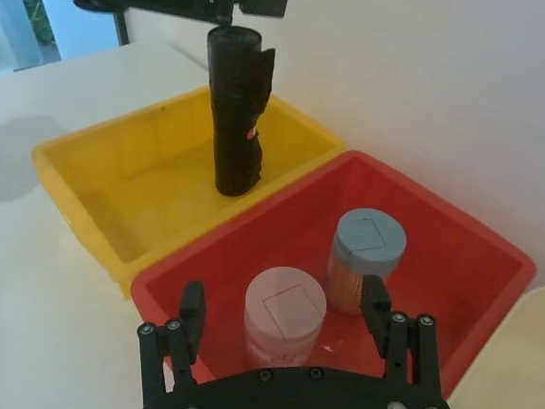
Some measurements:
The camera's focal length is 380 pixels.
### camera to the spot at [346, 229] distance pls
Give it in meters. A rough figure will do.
Approximately 0.28 meters

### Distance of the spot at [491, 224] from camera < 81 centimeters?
Yes

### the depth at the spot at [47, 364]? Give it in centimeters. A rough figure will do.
Approximately 28 centimeters

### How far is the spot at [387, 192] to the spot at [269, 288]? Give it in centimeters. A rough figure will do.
Approximately 17 centimeters

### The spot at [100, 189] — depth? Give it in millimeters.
Approximately 399 millimeters

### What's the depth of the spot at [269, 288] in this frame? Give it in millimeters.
Approximately 238 millimeters

